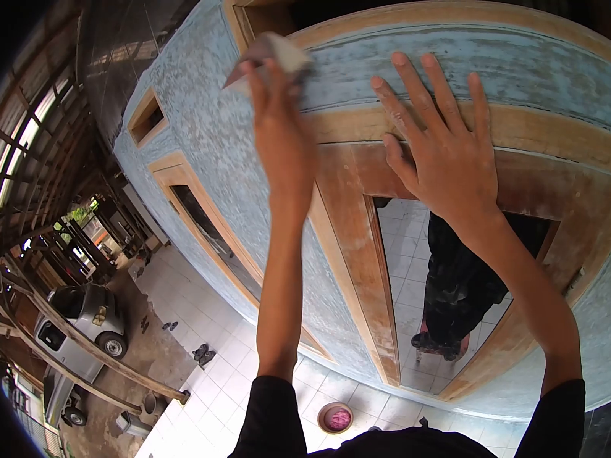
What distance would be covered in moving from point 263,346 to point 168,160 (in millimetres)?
598

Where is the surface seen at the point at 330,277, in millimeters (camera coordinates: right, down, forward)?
(55, 108, 514)

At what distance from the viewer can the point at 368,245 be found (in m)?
0.360

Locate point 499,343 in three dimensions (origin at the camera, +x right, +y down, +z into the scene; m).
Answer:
(0.411, 0.248, 0.329)

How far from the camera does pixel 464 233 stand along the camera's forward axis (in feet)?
0.624

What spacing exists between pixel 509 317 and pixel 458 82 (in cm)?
38.8

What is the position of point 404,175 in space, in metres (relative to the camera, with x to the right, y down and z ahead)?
(0.096, -0.052, 0.210)

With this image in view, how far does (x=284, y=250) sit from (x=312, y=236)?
171 millimetres

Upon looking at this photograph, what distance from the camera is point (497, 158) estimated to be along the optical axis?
16.0 centimetres

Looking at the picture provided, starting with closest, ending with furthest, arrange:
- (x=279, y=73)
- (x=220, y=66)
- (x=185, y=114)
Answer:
(x=279, y=73)
(x=220, y=66)
(x=185, y=114)

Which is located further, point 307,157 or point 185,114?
point 185,114

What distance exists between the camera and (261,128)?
22.2 cm

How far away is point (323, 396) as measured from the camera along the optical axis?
5.601ft

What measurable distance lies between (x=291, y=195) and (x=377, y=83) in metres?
0.142

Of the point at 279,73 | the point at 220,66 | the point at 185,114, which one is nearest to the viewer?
the point at 279,73

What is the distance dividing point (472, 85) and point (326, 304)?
0.629 meters

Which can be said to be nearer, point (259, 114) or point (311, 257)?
point (259, 114)

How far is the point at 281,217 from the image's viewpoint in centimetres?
25.8

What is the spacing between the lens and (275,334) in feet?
0.989

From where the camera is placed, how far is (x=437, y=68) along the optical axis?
0.445ft

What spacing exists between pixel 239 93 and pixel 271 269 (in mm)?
247

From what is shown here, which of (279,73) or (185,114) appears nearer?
(279,73)

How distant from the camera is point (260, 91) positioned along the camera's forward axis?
0.746 ft
